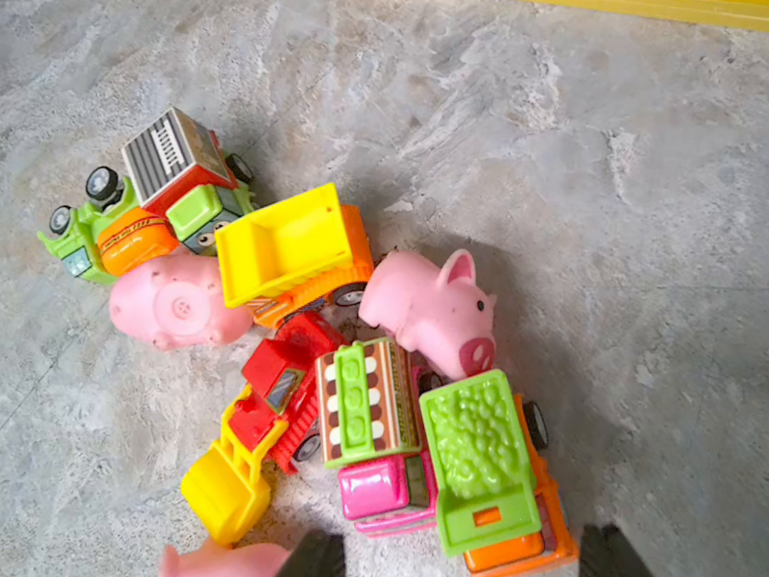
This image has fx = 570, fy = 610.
How wide does the hand have to open to take the pink pig at pixel [426, 305]? Answer in a sentence.
=> The width across the pink pig at pixel [426, 305] works out to 3.9cm.
how far away is the pink pig at pixel [426, 305] from the camera in this shot
Answer in a sentence.
=> The pink pig at pixel [426, 305] is at a depth of 15.9cm.
